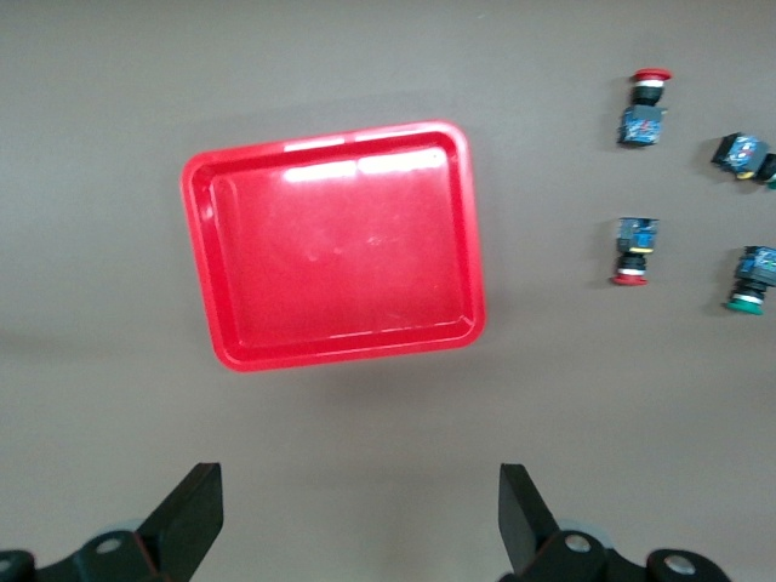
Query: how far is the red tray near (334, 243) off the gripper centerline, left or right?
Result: 6.0 cm left.
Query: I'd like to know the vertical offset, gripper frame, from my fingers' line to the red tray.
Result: 9.0 cm up.
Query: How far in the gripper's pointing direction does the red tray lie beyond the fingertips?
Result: Around 41.1 cm.
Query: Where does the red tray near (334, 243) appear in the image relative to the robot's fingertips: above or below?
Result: Above.
